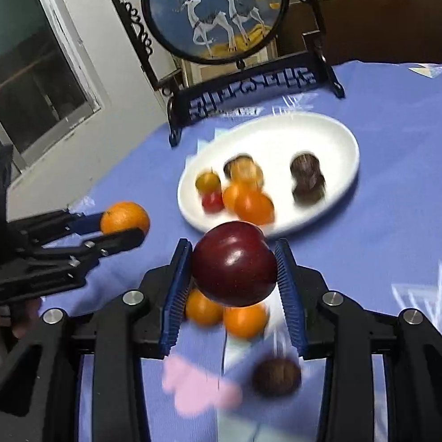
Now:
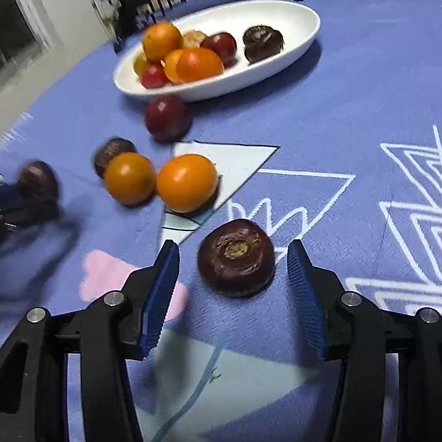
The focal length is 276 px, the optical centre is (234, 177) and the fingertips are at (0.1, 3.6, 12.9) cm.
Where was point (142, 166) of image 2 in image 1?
[212, 304]
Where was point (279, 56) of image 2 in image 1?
[323, 200]
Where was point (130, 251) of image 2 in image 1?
[201, 360]
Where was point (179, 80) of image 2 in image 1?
[236, 212]
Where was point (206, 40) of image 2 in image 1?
[259, 176]
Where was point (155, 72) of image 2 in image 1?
[214, 199]
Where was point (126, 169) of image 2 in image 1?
[202, 307]
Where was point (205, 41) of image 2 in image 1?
[258, 176]
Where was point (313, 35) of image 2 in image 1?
[353, 170]
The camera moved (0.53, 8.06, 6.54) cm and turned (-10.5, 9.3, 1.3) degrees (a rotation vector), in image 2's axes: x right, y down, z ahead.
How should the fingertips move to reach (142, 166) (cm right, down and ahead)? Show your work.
Same point in image 1: (212, 304)
Lens distortion: too large to triangulate
Depth ≈ 18.3 cm
Right of the camera ≈ -6.4 cm
Down from the camera ≈ -0.8 cm
Offset = (right, down, depth) - fingertips = (-6.4, -0.8, 18.3) - (0.1, 3.6, 12.9) = (-6.5, -4.4, 5.4) cm
If I closed now, would that point be between the fingertips? no
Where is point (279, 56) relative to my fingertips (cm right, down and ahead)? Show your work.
Same point in image 1: (323, 200)
Lens distortion: too large to triangulate
Depth ≈ 21.7 cm
Right of the camera ≈ 3.8 cm
Down from the camera ≈ -10.3 cm
Offset = (right, down, depth) - fingertips = (3.8, -10.3, 21.7) - (0.1, 3.6, 12.9) = (3.7, -13.9, 8.8) cm
If I closed now, would that point be between the fingertips? no
